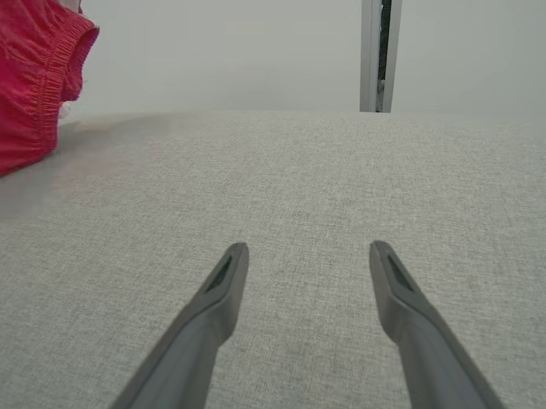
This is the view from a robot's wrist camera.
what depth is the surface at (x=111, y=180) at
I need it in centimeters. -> In this image, the depth of the surface at (x=111, y=180) is roughly 27.5cm.
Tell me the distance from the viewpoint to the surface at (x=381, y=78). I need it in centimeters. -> In this image, the depth of the surface at (x=381, y=78) is roughly 57.8cm.
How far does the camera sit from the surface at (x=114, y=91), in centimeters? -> The camera sees the surface at (x=114, y=91) at a depth of 78.8cm.
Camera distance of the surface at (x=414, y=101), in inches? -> Looking through the camera, the surface at (x=414, y=101) is about 22.6in away.
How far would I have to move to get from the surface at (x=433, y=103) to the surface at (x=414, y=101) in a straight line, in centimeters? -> The vector from the surface at (x=433, y=103) to the surface at (x=414, y=101) has a length of 3.6cm.
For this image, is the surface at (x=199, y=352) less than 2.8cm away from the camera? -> No.
